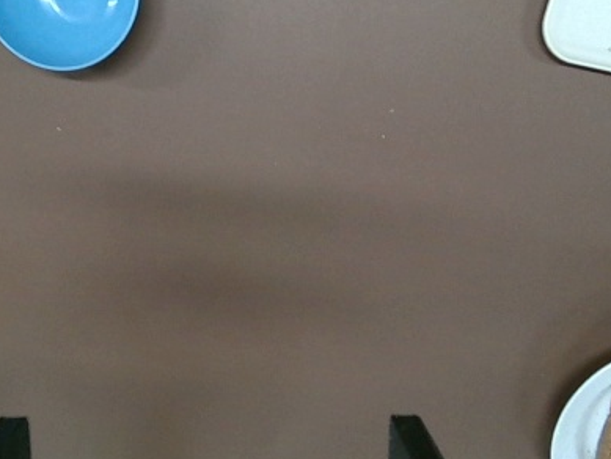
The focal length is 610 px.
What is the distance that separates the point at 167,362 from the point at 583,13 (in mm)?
512

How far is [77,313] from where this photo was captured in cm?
60.4

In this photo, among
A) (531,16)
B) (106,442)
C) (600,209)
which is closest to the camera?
(531,16)

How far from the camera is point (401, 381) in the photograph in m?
0.639

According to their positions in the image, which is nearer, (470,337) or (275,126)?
(275,126)

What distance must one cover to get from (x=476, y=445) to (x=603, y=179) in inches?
11.73

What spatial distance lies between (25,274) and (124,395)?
6.40 inches

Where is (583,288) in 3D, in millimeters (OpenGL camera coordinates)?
(269, -56, -619)

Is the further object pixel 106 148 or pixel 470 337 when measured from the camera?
pixel 470 337

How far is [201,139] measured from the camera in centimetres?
56.3

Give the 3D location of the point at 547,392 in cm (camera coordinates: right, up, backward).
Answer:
(24.4, -16.4, -64.8)

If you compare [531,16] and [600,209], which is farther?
[600,209]

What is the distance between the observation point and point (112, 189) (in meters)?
0.572

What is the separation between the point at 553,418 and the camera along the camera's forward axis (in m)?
0.657

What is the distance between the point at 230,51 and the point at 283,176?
0.414ft

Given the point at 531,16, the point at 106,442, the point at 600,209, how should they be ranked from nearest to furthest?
1. the point at 531,16
2. the point at 600,209
3. the point at 106,442

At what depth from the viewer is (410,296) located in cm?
61.4

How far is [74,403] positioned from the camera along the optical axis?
24.86 inches

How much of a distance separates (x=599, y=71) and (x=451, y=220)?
0.609ft

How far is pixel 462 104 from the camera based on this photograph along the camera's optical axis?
566 millimetres

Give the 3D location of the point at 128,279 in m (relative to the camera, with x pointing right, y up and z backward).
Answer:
(-0.177, -0.049, -0.597)

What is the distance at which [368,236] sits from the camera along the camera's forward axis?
0.596 m

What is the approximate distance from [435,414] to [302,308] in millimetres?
180
